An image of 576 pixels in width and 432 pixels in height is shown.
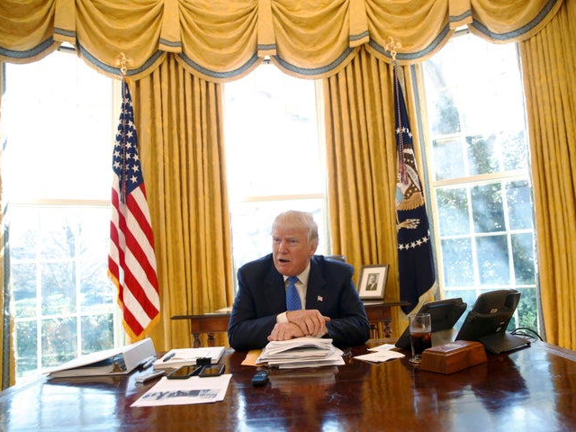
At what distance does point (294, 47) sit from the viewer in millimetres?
3496

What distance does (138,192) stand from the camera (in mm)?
3183

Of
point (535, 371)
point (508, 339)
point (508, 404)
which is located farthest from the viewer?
point (508, 339)

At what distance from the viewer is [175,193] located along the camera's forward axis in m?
3.43

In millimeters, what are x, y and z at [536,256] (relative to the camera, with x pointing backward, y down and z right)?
(-3173, 297, 1849)

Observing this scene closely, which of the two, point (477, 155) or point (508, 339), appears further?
point (477, 155)

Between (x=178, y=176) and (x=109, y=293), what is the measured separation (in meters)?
1.07

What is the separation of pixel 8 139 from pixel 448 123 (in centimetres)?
345

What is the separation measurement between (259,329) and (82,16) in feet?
9.52

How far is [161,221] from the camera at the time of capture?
11.1 ft

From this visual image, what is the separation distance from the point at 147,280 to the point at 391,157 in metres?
2.09

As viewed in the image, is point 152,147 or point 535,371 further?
point 152,147

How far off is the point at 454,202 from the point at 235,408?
9.85 ft

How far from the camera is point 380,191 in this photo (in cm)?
348

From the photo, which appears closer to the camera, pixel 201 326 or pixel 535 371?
pixel 535 371

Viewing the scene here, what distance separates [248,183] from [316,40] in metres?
1.30

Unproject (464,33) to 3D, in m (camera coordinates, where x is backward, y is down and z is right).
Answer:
(-3.56, -1.51, 1.47)

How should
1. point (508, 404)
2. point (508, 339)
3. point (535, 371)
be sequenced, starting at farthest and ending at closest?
point (508, 339)
point (535, 371)
point (508, 404)

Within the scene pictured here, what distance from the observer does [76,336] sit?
3340mm

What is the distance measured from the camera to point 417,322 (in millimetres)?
1359

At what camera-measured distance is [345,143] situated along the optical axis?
3.49m

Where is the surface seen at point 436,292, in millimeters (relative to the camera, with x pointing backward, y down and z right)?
(-3269, 578, 1127)

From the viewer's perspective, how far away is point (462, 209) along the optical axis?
3.54 m
